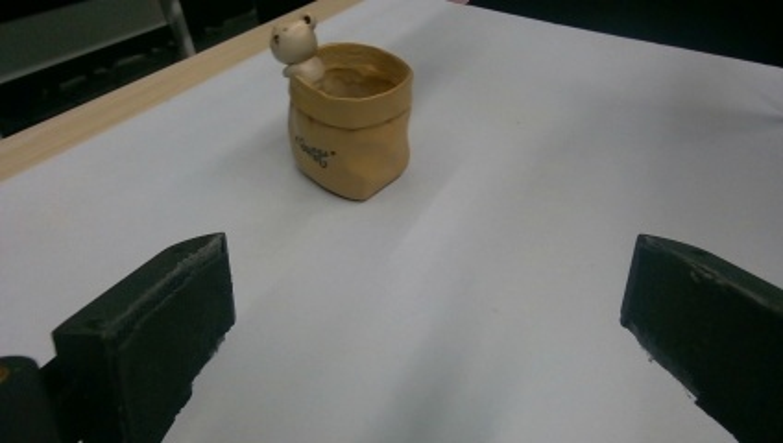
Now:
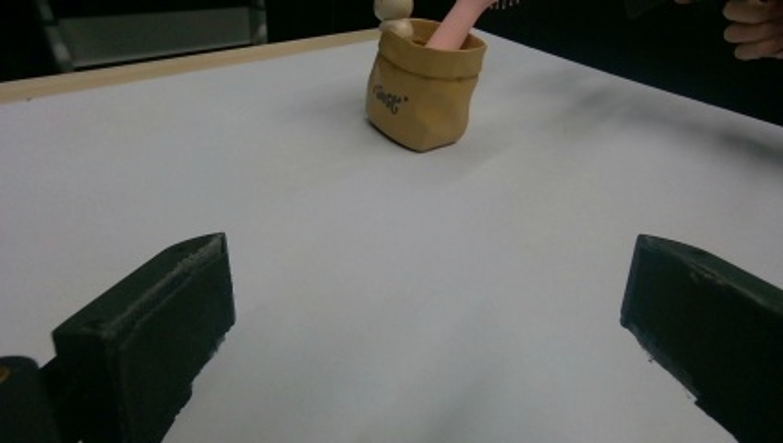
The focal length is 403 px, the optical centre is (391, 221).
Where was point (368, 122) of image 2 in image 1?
[299, 171]
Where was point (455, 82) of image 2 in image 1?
[384, 125]
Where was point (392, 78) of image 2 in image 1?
[312, 131]
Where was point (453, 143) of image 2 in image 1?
[398, 175]
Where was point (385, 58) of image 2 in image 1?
[299, 109]
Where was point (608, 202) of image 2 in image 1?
[572, 217]
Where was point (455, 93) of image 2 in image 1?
[386, 135]
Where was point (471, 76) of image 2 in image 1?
[402, 112]
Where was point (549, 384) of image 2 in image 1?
out of view
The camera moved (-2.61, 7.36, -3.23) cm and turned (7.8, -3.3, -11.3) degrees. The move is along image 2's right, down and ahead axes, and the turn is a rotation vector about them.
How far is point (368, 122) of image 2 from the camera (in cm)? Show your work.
Match in image 1: (299, 171)
Lens distortion: small
Corrected for the turn = (299, 171) rotated by (-7.8, 3.3, 11.3) degrees = (330, 212)
Disparity in y = 212 − 122 = 90 px
Pixels from centre = 212 − 221 = -9 px
Depth = (focal length × move down − pixels from centre × move ahead) ÷ disparity = (403 × 7.36 − (-9) × (-3.23)) ÷ 90 = (2966.08 − 29.07) ÷ 90 = 2937.01 ÷ 90 = 32.6 cm
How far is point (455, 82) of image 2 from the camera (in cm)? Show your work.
Match in image 1: (384, 125)
Lens distortion: small
Corrected for the turn = (384, 125) rotated by (-7.8, 3.3, 11.3) degrees = (420, 184)
Disparity in y = 184 − 82 = 102 px
Pixels from centre = 184 − 221 = -37 px
Depth = (focal length × move down − pixels from centre × move ahead) ÷ disparity = (403 × 7.36 − (-37) × (-3.23)) ÷ 102 = (2966.08 − 119.51) ÷ 102 = 2846.57 ÷ 102 = 27.9 cm
